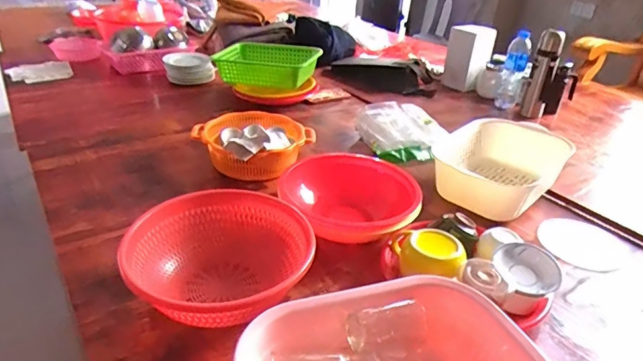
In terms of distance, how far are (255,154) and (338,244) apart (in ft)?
0.866

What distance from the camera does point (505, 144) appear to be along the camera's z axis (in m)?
1.042

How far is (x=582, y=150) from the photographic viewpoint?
3.794 feet

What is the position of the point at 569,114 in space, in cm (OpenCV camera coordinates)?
(76.8, -20.4, 139.8)

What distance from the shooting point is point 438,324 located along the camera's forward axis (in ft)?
1.800

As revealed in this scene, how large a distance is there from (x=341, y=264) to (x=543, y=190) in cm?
47.2

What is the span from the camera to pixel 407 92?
1.495m

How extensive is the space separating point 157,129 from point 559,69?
45.30 inches

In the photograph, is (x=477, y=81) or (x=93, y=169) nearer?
(x=93, y=169)

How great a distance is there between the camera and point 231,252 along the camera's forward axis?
2.438 feet

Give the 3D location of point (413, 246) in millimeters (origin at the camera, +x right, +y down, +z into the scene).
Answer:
(138, 99, 679)

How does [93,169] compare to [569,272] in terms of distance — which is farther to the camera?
[93,169]

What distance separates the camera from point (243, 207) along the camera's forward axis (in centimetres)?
75.0

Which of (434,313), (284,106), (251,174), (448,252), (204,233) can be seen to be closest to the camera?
(434,313)

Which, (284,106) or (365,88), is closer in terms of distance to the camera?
(284,106)

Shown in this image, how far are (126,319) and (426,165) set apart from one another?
0.716 metres

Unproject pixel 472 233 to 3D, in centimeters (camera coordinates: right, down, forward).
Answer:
(25.1, 8.8, 75.1)

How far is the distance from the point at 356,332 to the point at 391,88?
1200mm

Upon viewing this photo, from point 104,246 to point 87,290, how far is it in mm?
115

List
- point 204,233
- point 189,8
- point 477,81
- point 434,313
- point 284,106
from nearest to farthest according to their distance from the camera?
point 434,313 < point 204,233 < point 284,106 < point 477,81 < point 189,8

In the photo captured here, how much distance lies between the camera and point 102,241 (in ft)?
2.523

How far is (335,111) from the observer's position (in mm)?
1425

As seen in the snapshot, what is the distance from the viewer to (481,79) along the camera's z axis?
153.6 centimetres
